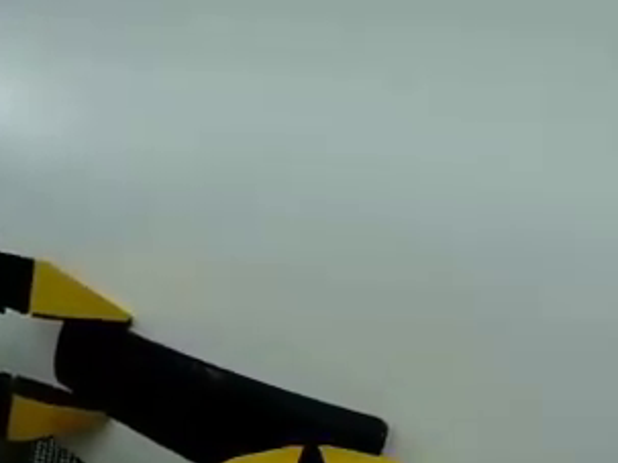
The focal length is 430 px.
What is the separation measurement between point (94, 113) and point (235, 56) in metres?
0.098

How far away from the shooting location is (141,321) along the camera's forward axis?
174 millimetres

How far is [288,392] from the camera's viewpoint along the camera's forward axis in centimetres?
13.8

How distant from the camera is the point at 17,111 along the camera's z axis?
0.911 ft

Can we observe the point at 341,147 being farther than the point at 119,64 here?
No

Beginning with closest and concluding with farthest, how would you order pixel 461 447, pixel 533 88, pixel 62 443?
pixel 461 447
pixel 533 88
pixel 62 443

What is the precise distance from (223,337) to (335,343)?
4.5cm

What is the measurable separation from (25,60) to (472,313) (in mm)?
395

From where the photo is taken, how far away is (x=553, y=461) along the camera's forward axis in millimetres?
105

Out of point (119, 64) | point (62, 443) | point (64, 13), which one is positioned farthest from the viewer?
point (64, 13)

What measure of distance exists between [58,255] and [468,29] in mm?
230

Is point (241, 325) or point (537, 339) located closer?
point (537, 339)

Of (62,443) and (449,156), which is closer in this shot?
(449,156)

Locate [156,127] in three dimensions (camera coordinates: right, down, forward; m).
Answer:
(-0.077, -0.053, 0.203)

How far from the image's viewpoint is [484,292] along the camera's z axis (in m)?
0.129

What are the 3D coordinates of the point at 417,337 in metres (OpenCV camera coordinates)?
(0.035, 0.034, 0.133)

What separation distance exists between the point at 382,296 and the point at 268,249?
47 mm

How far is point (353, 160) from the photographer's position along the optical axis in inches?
6.23

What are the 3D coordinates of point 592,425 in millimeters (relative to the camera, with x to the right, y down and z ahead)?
(89, 60, 104)

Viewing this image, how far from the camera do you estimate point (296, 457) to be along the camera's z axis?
9.2 centimetres

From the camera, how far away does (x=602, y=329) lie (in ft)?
0.365

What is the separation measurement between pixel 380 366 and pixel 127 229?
131 mm

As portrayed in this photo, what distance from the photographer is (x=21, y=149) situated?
0.256 m
